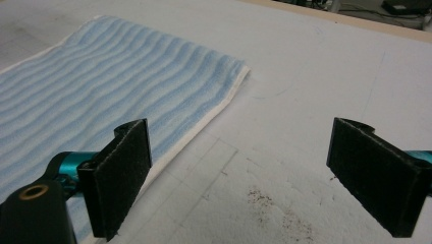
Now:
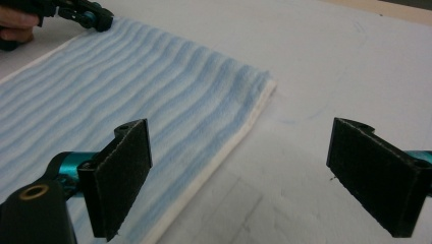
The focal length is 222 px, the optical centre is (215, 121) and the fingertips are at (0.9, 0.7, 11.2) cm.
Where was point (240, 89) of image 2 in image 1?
[221, 73]
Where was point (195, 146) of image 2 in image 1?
[182, 114]
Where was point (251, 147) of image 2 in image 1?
[229, 115]
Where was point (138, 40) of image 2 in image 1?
[131, 36]
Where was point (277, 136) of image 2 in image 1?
[251, 107]
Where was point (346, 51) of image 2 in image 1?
[308, 47]
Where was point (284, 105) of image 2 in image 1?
[256, 85]
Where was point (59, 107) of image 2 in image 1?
[60, 89]
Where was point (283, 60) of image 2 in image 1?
[256, 52]
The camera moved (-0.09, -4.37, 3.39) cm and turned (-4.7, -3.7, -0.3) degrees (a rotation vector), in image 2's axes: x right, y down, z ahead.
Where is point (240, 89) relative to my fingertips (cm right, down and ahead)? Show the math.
Match in image 1: (221, 73)
Lens distortion: small
Corrected for the turn = (221, 73) rotated by (4.7, 3.7, 0.3) degrees = (236, 53)
Disparity in y = 53 - 89 = -36 px
Pixels from centre = 53 - 121 = -68 px
Depth = (focal length * move down - pixels from centre * move ahead) / disparity = (222 * (-4.37) - (-68) * 3.39) / (-36) = (-970.14 - (-230.52)) / (-36) = -739.62 / (-36) = 20.5 cm
Right of the camera = (x - centre x) * depth / focal length = (240 - 215) * 20.5 / 222 = 2.3 cm
Down from the camera = (y - centre y) * depth / focal length = (89 - 121) * 20.5 / 222 = -3.0 cm
From the fingertips = (right, down, depth) - fingertips = (2.3, -3.0, 20.5) - (0.9, 0.7, 11.2) = (1.4, -3.7, 9.3) cm
Between the fingers? no
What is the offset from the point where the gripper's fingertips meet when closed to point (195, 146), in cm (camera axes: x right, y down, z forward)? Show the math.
Match in image 1: (182, 114)
Lens distortion: small
Corrected for the turn = (182, 114) rotated by (4.7, 3.7, 0.3) degrees = (196, 96)
Disparity in y = 96 - 146 = -50 px
Pixels from centre = 96 - 121 = -25 px
Depth = (focal length * move down - pixels from centre * move ahead) / disparity = (222 * (-4.37) - (-25) * 3.39) / (-50) = (-970.14 - (-84.75)) / (-50) = -885.39 / (-50) = 17.7 cm
Right of the camera = (x - centre x) * depth / focal length = (195 - 215) * 17.7 / 222 = -1.6 cm
Down from the camera = (y - centre y) * depth / focal length = (146 - 121) * 17.7 / 222 = 2.0 cm
From the fingertips = (right, down, depth) - fingertips = (-1.6, 2.0, 17.7) - (0.9, 0.7, 11.2) = (-2.5, 1.3, 6.5) cm
Between the fingers? no
